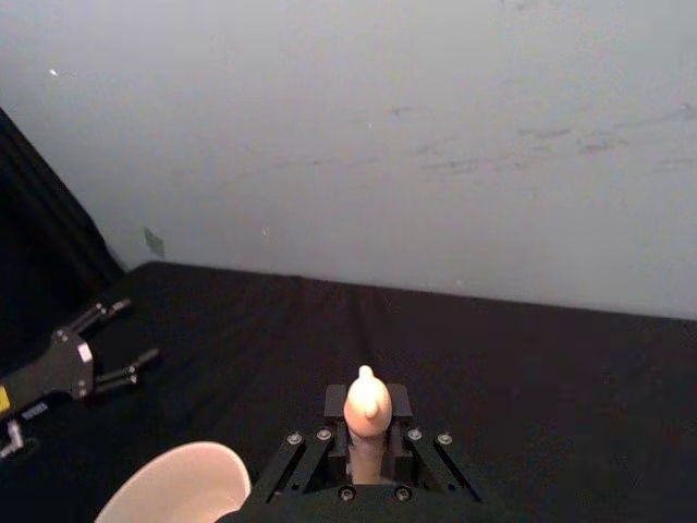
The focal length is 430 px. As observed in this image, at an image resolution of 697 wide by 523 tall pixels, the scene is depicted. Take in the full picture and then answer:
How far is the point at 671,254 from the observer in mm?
346

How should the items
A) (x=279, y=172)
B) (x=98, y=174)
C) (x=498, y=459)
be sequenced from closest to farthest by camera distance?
(x=498, y=459), (x=279, y=172), (x=98, y=174)

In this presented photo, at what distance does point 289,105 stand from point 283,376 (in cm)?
29.4

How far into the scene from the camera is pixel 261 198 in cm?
57.8

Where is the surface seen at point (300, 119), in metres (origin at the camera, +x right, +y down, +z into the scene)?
(-0.050, -0.153, 0.459)

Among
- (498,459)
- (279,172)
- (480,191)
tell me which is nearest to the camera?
(498,459)

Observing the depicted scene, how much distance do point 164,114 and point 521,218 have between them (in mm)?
469

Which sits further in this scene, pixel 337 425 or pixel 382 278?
pixel 382 278

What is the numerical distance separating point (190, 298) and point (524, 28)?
59.5 centimetres

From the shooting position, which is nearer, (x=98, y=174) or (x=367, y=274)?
(x=367, y=274)

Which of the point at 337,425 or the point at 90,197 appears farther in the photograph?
the point at 90,197

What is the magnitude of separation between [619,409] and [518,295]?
0.502 feet

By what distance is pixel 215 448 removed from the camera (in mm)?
329

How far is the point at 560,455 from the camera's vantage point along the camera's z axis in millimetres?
309

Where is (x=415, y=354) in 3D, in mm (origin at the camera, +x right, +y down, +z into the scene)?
(70, 94, 435)

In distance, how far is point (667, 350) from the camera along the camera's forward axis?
13.69 inches

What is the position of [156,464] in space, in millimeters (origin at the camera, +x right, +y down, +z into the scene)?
(-151, 162, 339)

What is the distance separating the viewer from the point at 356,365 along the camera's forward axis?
449mm

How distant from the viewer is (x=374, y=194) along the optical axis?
47.1 cm

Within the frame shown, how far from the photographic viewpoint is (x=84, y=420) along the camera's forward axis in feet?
1.75

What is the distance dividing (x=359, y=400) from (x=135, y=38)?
1.810 ft

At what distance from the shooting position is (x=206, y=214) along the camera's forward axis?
673mm

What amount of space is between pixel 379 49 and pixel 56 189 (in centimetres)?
80.4
